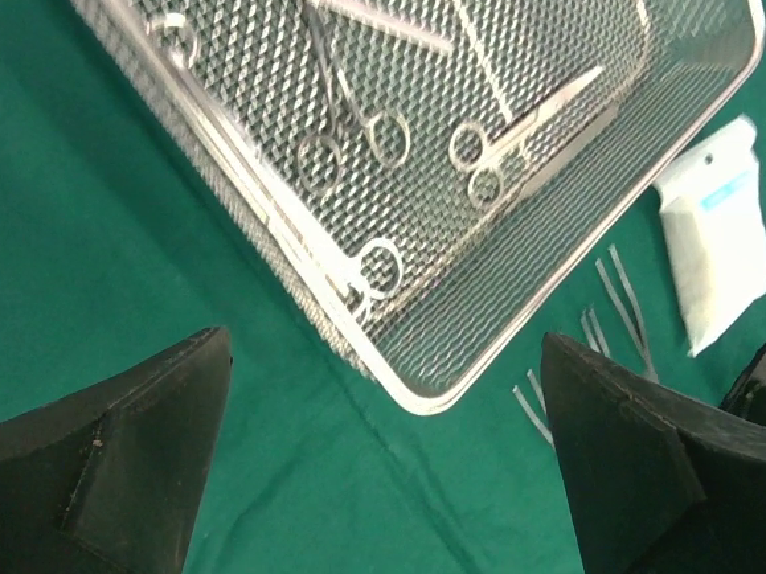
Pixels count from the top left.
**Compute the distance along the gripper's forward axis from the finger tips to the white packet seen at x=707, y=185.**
approximately 23.5 cm

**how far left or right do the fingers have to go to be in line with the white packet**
23.5 cm right

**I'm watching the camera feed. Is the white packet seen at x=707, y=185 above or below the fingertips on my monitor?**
above

